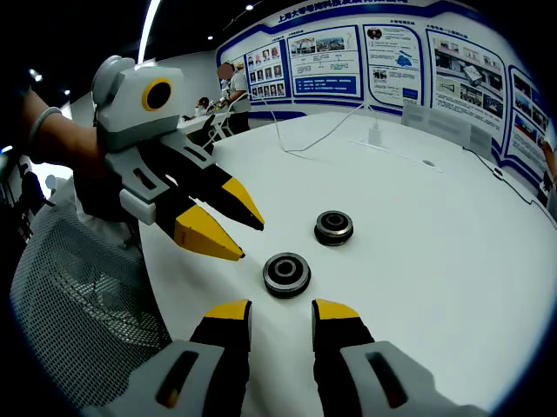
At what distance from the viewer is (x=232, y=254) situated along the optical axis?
0.115 m

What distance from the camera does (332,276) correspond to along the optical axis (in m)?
0.167

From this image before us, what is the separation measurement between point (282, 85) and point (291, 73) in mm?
285

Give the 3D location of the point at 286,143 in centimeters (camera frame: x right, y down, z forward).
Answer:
(1.5, -21.1, 51.5)

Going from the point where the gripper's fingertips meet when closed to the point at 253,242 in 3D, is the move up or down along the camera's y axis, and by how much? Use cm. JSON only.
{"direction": "up", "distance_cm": 2.9}

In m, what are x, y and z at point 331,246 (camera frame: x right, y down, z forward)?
(0.055, 0.035, 0.198)

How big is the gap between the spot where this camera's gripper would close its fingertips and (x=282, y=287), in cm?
1.9

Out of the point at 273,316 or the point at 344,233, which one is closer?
the point at 273,316

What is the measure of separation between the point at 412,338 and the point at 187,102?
15.003ft

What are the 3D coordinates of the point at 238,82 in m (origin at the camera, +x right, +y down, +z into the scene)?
(-0.538, -1.664, 1.833)

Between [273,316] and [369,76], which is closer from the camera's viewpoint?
[273,316]

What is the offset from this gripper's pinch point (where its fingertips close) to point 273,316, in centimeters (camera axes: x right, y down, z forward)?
(-1.1, 2.6, 1.6)

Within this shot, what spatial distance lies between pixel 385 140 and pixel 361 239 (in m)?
0.481

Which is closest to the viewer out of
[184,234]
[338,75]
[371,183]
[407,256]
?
[184,234]

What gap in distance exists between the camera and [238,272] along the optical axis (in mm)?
182

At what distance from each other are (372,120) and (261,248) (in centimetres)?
95.8

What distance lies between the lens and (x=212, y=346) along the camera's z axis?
52mm

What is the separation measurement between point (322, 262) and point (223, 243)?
11.1 cm

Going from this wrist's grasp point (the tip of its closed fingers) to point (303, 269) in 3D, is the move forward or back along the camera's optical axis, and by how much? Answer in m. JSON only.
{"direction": "forward", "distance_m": 0.031}

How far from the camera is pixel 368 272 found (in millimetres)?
164

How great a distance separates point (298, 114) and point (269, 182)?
2722 millimetres

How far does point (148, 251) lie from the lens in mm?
215

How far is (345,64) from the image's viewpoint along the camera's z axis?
1.572 meters

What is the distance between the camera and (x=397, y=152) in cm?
41.9

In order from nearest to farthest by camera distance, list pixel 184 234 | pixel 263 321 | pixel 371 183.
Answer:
1. pixel 184 234
2. pixel 263 321
3. pixel 371 183

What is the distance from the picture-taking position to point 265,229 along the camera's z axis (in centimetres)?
23.2
